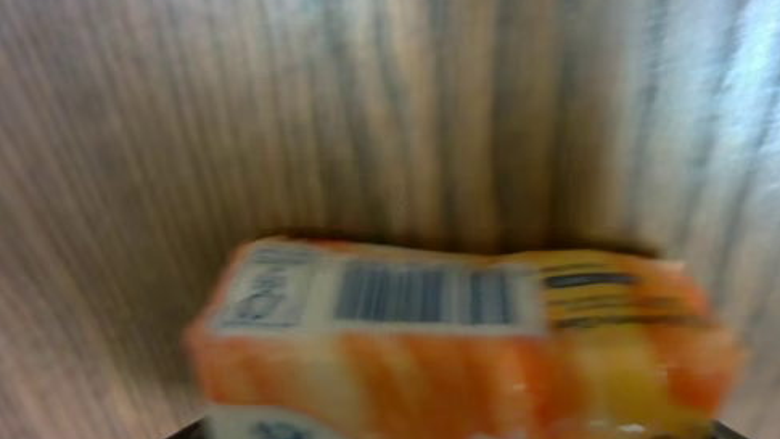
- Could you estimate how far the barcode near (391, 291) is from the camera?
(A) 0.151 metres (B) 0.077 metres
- (B) 0.077 metres
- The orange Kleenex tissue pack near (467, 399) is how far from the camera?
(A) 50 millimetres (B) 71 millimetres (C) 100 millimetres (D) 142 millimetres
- (B) 71 millimetres
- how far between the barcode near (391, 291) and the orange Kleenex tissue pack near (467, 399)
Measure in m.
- 0.019 metres
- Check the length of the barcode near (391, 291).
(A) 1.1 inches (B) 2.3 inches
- (A) 1.1 inches
